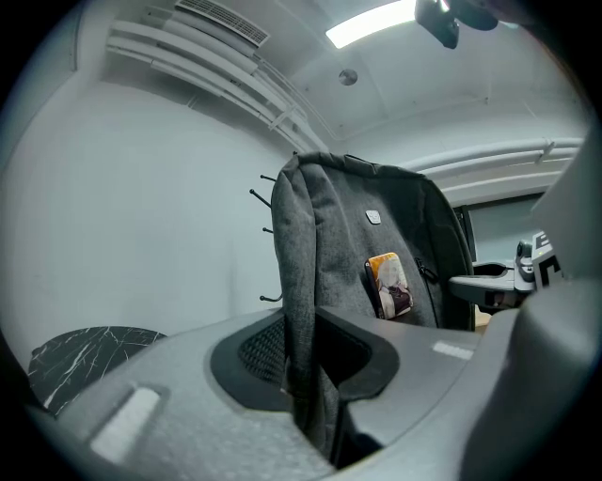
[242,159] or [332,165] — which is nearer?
[332,165]

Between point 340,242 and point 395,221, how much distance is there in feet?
0.35

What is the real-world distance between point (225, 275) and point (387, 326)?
1238 mm

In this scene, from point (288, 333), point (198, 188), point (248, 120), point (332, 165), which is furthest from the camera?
point (248, 120)

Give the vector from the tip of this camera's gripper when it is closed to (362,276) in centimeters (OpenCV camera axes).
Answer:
(5.2, -1.6, 2.0)

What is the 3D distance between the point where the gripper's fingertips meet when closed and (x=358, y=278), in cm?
5.2

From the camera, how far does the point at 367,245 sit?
0.479 ft

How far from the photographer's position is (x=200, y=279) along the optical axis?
36.09 inches

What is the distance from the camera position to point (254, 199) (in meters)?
1.40

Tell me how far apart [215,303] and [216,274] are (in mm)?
235

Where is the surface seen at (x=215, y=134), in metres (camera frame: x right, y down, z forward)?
(-0.841, -1.027, 1.083)

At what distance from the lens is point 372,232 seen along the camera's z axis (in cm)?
15.3

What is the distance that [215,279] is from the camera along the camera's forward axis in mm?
1007

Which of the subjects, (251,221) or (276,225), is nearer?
(276,225)

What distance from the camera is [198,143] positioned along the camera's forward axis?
95.9 cm

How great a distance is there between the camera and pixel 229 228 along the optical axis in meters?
1.15

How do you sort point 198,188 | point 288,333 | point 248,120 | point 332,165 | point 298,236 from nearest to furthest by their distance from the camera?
point 288,333 → point 298,236 → point 332,165 → point 198,188 → point 248,120

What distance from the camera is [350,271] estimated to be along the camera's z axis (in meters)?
0.12

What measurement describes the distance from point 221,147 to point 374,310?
1.64m

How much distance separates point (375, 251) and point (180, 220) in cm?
120.8

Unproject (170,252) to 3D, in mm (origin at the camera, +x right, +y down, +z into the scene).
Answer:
(-908, 93, 778)

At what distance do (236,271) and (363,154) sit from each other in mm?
2141

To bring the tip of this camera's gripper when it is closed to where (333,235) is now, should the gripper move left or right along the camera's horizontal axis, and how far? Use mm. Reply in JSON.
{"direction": "right", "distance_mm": 21}

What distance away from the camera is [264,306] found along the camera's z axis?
1.31 m

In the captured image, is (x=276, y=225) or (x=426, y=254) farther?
(x=426, y=254)

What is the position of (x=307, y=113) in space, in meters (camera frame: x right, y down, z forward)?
(0.073, -1.648, 1.493)

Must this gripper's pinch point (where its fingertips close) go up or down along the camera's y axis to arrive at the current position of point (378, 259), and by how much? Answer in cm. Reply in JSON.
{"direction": "up", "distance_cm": 3.2}
